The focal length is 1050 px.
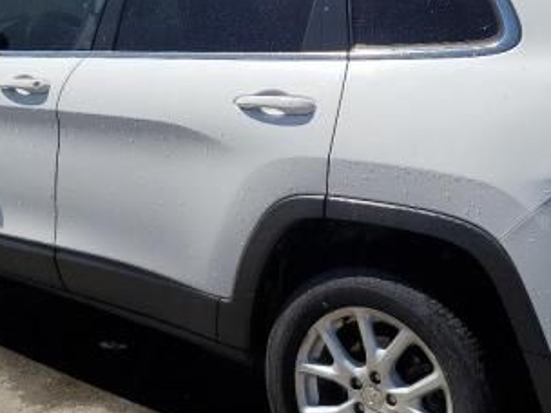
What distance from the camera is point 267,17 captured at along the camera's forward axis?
3232mm

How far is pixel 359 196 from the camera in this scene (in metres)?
2.85

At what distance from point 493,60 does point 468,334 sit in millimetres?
714

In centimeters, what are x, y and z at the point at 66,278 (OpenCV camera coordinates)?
(-76, 26, 386)

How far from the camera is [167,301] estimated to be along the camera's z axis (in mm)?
3480

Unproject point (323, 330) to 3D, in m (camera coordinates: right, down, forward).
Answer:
(0.14, 0.36, 3.04)

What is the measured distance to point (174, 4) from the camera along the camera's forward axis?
352 centimetres

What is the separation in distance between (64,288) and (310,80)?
1.43m

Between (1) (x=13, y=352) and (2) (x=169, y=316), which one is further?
(1) (x=13, y=352)

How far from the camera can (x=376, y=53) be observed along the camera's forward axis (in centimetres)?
291

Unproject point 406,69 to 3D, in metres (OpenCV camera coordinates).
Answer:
(0.35, -0.37, 2.82)

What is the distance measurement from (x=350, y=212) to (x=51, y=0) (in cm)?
170

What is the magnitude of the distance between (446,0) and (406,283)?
0.78 metres

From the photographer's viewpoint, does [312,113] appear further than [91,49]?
No

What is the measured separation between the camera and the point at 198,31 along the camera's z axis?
340cm

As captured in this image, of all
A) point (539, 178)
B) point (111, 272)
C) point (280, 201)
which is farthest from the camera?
point (111, 272)

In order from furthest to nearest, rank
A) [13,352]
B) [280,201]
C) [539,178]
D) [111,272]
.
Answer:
1. [13,352]
2. [111,272]
3. [280,201]
4. [539,178]

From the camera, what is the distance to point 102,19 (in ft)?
12.2

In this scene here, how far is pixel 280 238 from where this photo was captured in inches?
121

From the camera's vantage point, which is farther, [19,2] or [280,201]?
[19,2]

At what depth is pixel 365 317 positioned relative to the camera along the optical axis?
9.63 feet

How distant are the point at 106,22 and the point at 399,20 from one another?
4.04ft

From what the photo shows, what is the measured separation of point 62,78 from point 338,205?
4.33 ft
